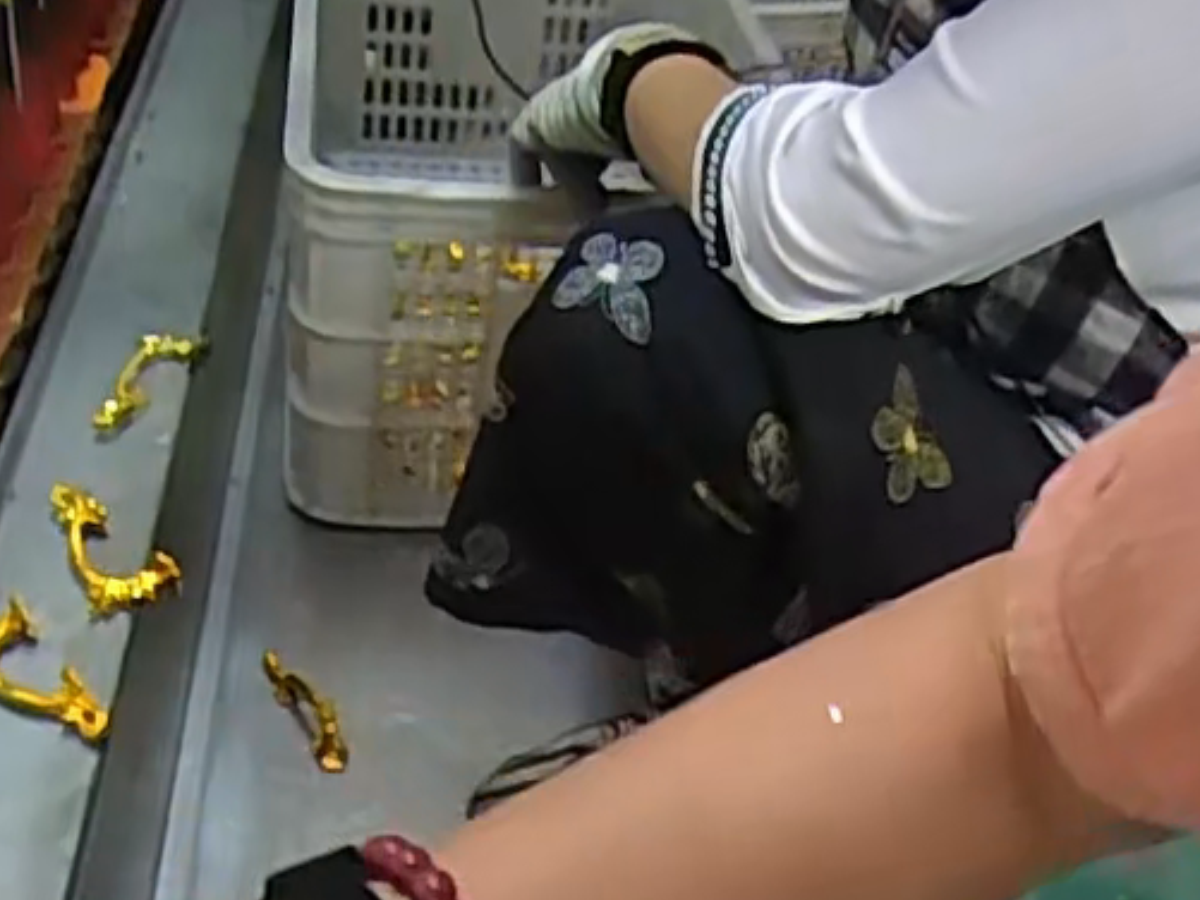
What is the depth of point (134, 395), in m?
0.776
